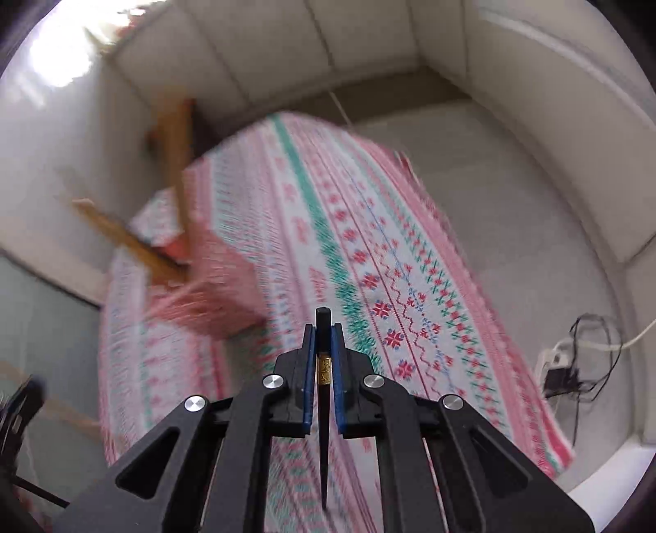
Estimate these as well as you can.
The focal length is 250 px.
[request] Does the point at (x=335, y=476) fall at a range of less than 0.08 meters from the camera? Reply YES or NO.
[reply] NO
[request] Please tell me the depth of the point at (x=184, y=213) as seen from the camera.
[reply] About 18.0 centimeters
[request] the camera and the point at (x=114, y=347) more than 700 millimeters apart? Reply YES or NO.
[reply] NO
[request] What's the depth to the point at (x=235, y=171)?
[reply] About 37.7 centimeters
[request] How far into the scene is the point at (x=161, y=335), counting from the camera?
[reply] About 28.8 centimeters
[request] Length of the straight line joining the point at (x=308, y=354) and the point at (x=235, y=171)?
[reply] About 37.1 centimeters
